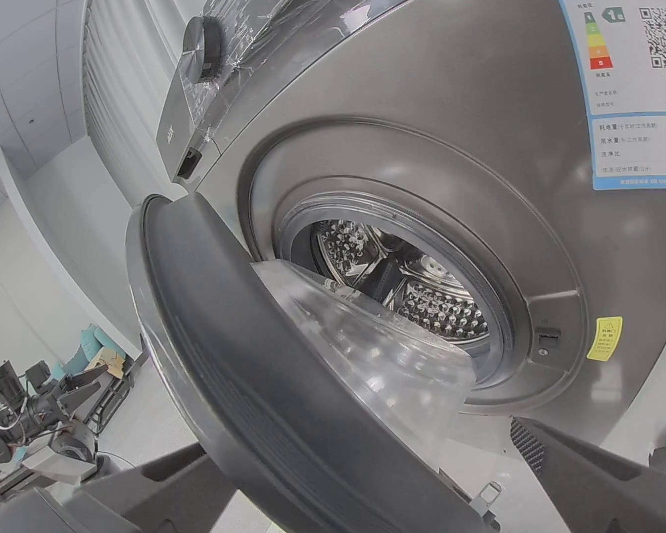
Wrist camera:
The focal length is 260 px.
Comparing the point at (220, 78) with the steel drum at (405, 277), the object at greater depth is the steel drum at (405, 277).
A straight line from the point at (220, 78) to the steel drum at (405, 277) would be 0.56 metres long.
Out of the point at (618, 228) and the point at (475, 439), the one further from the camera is the point at (475, 439).
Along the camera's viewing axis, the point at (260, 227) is 0.36 metres out.
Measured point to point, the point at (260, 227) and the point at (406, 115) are 0.27 metres apart.
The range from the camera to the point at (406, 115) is 0.13 metres.
